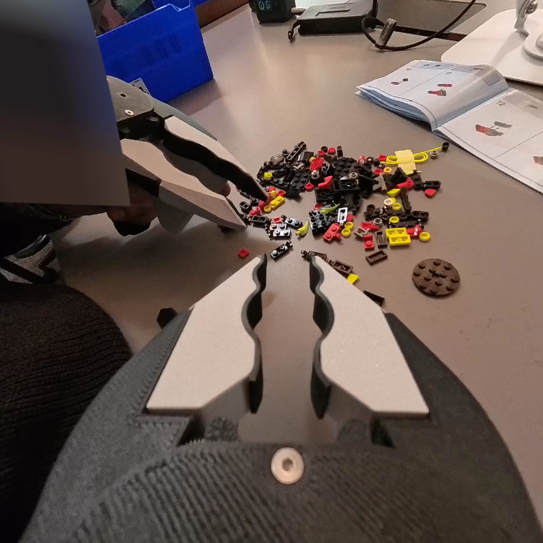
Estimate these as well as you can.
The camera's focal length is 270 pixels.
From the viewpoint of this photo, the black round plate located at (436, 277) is 19.4 centimeters away.
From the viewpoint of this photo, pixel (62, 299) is 25.8 centimeters away.
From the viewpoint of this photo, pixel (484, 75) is 28.7 centimeters away.
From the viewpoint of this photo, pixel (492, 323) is 16.8 centimeters away.
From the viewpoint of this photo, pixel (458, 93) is 28.3 centimeters away.
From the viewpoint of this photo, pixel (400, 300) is 19.4 centimeters away.
